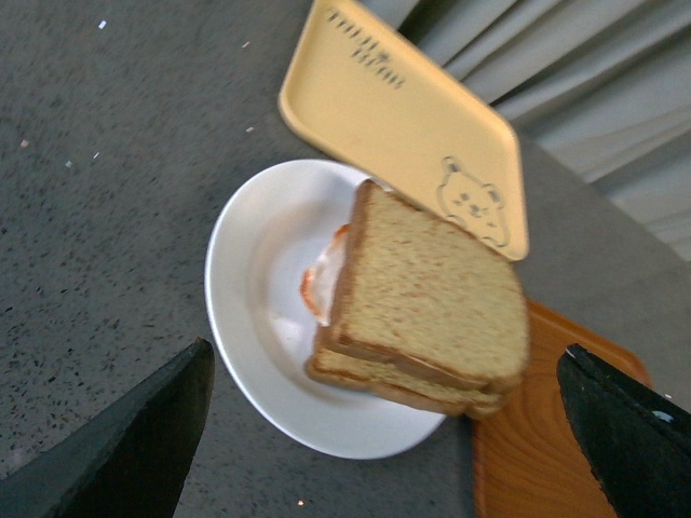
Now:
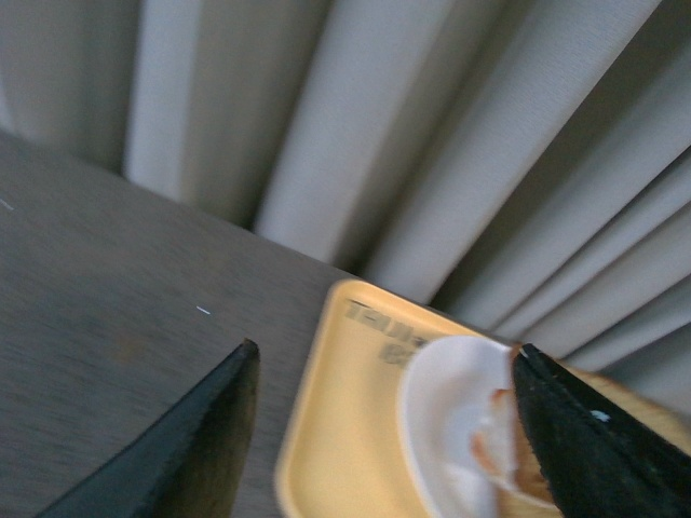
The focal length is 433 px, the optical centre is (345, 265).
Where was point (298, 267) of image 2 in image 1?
out of view
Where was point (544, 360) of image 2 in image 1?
on the gripper
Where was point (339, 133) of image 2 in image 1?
out of view
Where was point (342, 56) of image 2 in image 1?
out of view
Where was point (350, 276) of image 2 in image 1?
out of view
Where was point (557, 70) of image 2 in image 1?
out of view
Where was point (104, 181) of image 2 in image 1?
out of view
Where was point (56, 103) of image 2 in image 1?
out of view
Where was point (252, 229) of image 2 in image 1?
out of view
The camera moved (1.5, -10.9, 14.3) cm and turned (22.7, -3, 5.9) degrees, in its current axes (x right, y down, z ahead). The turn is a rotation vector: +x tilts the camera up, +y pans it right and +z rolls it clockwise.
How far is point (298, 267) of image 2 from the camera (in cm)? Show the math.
In image 1: out of view, so can't triangulate
Depth ≈ 40.8 cm
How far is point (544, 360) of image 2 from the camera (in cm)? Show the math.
In image 1: it moves with the camera, so can't triangulate
Depth ≈ 9.0 cm
